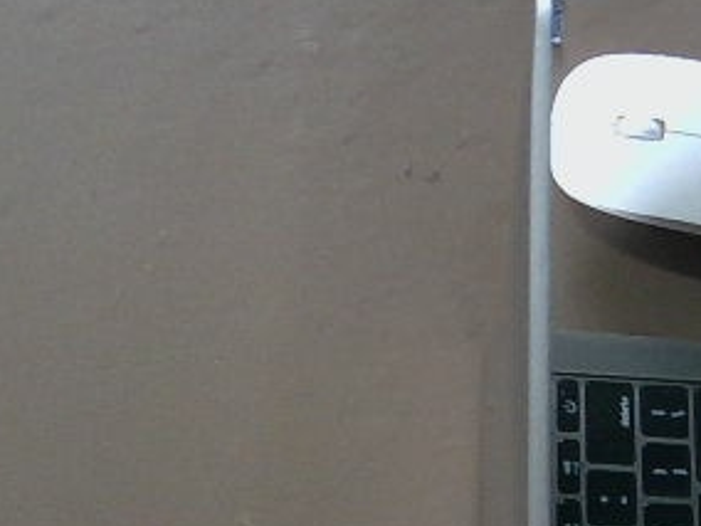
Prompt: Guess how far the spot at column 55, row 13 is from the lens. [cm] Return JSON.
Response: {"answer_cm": 37.2}

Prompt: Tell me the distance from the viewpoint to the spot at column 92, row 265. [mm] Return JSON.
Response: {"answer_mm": 351}

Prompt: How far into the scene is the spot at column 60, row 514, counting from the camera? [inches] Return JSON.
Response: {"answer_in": 13.0}

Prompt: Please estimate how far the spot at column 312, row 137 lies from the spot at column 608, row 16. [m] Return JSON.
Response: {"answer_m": 0.115}

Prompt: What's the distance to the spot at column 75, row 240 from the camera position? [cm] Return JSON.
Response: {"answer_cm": 35.2}

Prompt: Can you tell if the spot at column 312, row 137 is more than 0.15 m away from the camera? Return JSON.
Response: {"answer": true}

